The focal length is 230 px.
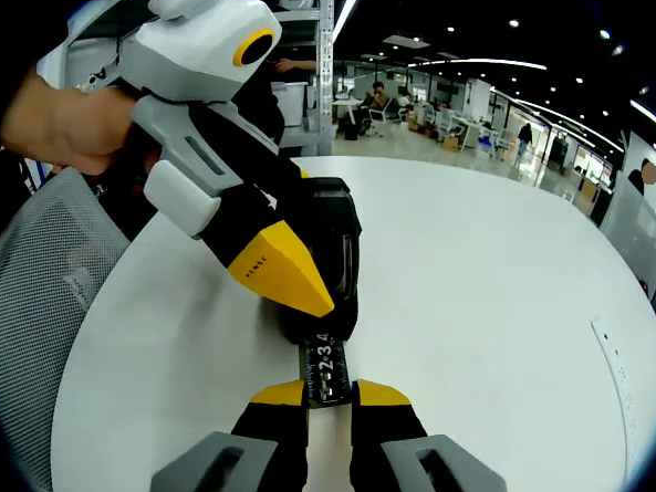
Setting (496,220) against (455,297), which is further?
(496,220)

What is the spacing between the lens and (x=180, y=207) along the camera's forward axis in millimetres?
77

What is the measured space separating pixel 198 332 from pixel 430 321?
0.583 ft

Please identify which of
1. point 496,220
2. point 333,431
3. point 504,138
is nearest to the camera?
point 333,431

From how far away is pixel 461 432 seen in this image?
0.090 metres

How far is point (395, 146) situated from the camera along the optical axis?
143.88 inches

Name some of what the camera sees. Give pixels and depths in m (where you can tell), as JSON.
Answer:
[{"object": "blade", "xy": [325, 368], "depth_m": 0.111}, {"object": "mesh chair", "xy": [41, 304]}, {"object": "case", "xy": [331, 243], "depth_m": 0.112}]

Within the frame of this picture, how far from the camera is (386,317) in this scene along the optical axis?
16.4cm

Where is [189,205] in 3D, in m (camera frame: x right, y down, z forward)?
(-0.053, -0.017, 0.078)

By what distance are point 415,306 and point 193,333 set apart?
6.89 inches

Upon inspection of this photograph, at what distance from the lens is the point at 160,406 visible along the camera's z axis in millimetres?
97

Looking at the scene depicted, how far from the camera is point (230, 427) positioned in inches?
3.82

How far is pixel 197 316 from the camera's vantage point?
16.0cm

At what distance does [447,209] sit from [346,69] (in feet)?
19.816

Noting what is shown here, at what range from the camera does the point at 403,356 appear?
13.8 cm

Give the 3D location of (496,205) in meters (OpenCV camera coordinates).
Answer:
(0.305, -0.082, 0.343)

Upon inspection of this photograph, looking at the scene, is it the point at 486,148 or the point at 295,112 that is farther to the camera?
the point at 486,148

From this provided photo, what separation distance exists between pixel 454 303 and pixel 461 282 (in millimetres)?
30
